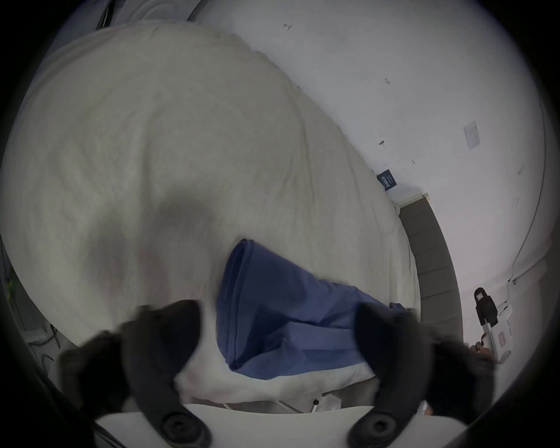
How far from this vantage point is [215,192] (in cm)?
16.2

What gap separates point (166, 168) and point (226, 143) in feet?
0.29

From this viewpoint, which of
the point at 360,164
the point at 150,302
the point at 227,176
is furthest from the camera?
the point at 360,164

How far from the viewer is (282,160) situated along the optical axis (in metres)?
0.26

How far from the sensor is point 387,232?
1.949 ft

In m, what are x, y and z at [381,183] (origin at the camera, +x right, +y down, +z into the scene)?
(0.809, -0.333, 1.148)

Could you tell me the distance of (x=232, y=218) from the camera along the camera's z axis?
6.52 inches

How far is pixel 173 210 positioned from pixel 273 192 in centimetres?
12.9

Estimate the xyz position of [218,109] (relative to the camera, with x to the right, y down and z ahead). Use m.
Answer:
(-0.095, -0.179, 0.206)

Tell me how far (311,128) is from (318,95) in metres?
0.65

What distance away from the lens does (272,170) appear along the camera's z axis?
234 millimetres

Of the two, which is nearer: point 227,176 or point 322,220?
point 227,176

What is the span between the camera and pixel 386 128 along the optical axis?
0.83m

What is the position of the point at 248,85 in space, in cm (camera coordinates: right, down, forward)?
(-7.4, -32.5, 29.5)

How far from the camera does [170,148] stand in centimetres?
13.8

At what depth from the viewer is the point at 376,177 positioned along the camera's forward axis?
1.04 meters

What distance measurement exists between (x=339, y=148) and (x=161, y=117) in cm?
58.3

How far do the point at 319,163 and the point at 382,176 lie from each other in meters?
1.06

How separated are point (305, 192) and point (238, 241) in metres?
0.16

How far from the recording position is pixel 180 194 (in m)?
0.14

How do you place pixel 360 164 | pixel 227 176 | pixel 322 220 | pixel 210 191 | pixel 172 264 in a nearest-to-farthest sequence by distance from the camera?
1. pixel 172 264
2. pixel 210 191
3. pixel 227 176
4. pixel 322 220
5. pixel 360 164

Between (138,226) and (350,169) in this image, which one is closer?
(138,226)

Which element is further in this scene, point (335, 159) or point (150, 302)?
point (335, 159)
